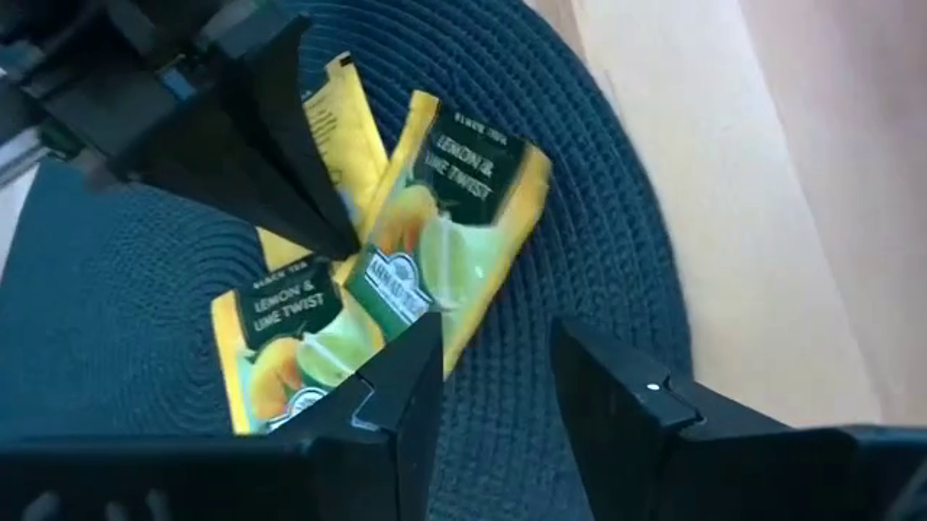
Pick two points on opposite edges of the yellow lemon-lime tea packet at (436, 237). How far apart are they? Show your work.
True size ≈ 7.5 cm
Opposite edges: (386, 339), (490, 127)
Apparent size = √((490 - 386)² + (339 - 127)²) = 236 px
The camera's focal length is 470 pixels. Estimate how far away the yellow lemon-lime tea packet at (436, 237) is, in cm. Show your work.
Distance from the camera = focal length × true size / apparent size = 470 × 7.5 / 236 = 14.9 cm
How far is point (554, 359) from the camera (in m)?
0.103
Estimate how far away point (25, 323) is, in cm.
27.0
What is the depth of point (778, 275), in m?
0.122
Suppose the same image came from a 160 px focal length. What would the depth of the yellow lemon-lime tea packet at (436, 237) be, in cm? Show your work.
Distance from the camera = focal length × true size / apparent size = 160 × 7.5 / 236 = 5.1 cm
